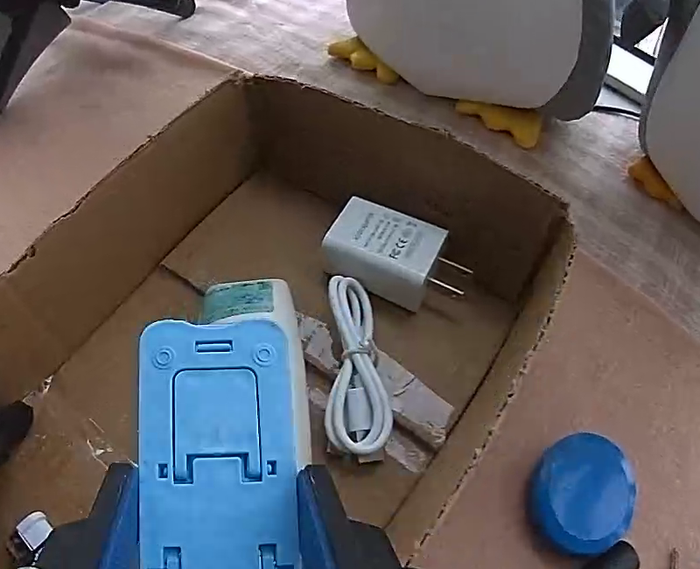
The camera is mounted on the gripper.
<question>the depth at the point at (x=327, y=379)? Tell me briefly.</question>
<answer>Close to 22.0 cm.</answer>
<question>Depth comparison between the point at (x=106, y=550) and the point at (x=3, y=551): which is farther? Tell me briefly.</question>
<answer>It's the point at (x=3, y=551).</answer>
<question>What's the camera depth reading for the point at (x=341, y=226)? Tell me briefly.</question>
<answer>It's roughly 23.2 cm from the lens.</answer>
<question>Check if the point at (x=83, y=427) is closer to camera than the point at (x=387, y=31). Reply YES or NO.</question>
<answer>YES</answer>
<question>How far off is the point at (x=100, y=113) from whoever took this picture? Tell me briefly.</question>
<answer>The depth is 32.1 cm.</answer>
